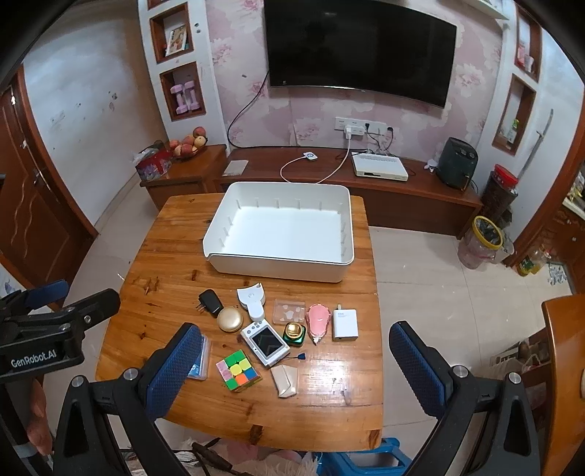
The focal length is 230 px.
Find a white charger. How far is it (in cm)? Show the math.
Position in the image: (344, 324)
Endpoints: (331, 324), (357, 323)
Size in pixels = √((357 − 331)² + (324 − 323)²) = 26 px
True size ≈ 4.7 cm
Distance = focal length × true size / size in pixels = 230 × 4.7 / 26 = 41.6 cm
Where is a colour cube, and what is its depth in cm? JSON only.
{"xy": [238, 370], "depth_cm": 32.3}
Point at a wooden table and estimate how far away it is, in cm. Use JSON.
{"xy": [165, 256], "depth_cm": 52.6}
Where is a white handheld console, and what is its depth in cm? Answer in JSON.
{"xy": [268, 344], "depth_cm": 37.3}
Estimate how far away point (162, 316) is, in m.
0.430
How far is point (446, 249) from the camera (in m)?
1.299
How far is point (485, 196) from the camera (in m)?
1.075
